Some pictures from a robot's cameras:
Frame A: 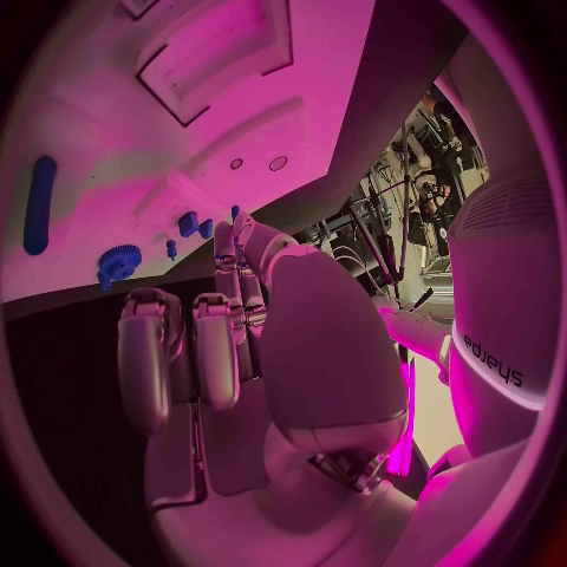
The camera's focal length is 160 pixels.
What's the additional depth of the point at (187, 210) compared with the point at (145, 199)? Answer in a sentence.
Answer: The depth of the point at (187, 210) exceeds that of the point at (145, 199) by 4.8cm.
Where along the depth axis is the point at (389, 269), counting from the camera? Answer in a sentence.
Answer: Measured from the camera, the point at (389, 269) is 62.8cm away.
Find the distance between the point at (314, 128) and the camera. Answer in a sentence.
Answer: The point at (314, 128) appears at a camera distance of 13.2cm.
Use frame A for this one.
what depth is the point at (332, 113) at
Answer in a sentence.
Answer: The z-distance from the camera to the point at (332, 113) is 11.9cm.
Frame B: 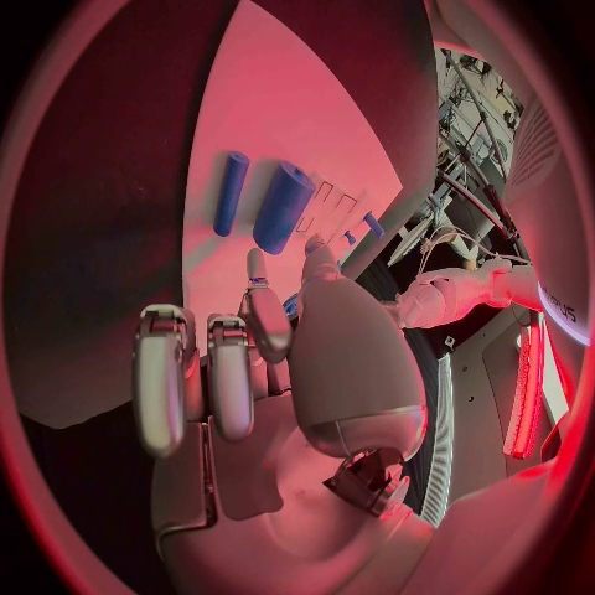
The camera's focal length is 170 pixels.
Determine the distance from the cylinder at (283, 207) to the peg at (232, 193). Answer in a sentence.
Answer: The distance of the cylinder at (283, 207) from the peg at (232, 193) is about 3.9cm.
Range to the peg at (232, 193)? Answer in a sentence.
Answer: The peg at (232, 193) sits 9.7cm from the camera.
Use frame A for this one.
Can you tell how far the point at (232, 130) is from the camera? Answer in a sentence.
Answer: Relative to the camera, the point at (232, 130) sits at a depth of 9.9cm.
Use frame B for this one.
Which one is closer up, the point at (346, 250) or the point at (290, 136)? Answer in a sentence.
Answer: Comparing the point at (346, 250) with the point at (290, 136), the nearer to the camera is the point at (290, 136).
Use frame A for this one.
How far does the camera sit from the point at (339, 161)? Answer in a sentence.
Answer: The point at (339, 161) is at a depth of 22.3cm.
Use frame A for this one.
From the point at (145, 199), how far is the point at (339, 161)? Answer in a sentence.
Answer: Measured in 3D, the distance from the point at (145, 199) to the point at (339, 161) is 26.9cm.
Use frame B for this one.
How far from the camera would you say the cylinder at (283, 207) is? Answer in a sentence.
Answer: The cylinder at (283, 207) has a depth from the camera of 11.9cm.
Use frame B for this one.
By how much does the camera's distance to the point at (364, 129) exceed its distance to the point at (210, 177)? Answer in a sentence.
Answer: The depth of the point at (364, 129) exceeds that of the point at (210, 177) by 3.6cm.
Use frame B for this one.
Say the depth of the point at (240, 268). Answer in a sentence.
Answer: Measured from the camera, the point at (240, 268) is 18.8cm away.
